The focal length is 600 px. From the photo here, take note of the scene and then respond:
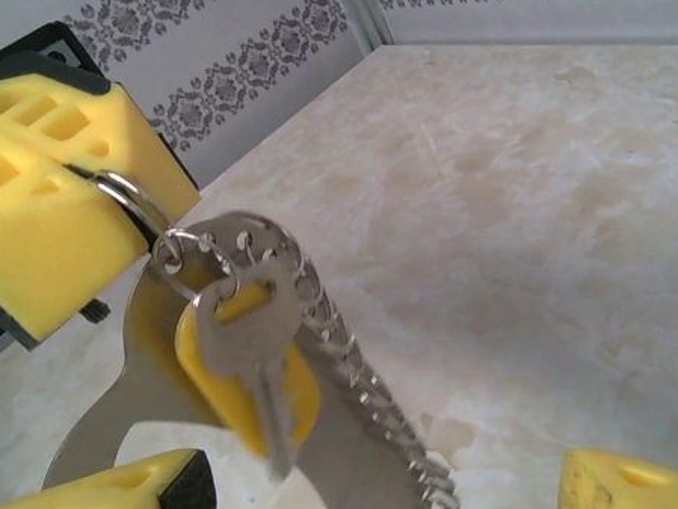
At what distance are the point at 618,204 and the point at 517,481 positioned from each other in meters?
0.218

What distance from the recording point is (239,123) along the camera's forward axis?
82.8 centimetres

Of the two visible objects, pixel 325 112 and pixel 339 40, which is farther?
pixel 339 40

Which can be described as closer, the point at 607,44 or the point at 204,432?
the point at 204,432

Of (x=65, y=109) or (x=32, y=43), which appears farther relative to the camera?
(x=32, y=43)

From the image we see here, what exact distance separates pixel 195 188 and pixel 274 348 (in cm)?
4.4

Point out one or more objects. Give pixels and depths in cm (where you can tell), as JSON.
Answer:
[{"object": "silvery chain", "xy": [385, 420]}, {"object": "key", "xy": [263, 391], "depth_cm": 13.3}, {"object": "keyring", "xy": [255, 334]}]

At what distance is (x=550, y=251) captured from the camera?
1.342ft

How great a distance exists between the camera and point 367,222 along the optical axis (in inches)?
21.28

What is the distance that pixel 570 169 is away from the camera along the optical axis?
46.5 cm

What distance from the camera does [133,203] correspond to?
11.5cm

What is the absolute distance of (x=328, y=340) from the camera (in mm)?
145

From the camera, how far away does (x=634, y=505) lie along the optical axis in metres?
0.068

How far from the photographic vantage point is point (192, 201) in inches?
5.57

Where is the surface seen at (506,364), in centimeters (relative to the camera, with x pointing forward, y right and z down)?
(35.7, 10.3, 6.7)

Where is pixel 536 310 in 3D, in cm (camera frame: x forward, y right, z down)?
(37.7, 12.8, 3.6)

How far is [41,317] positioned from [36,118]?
0.155 feet

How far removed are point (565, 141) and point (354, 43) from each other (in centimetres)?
49.3
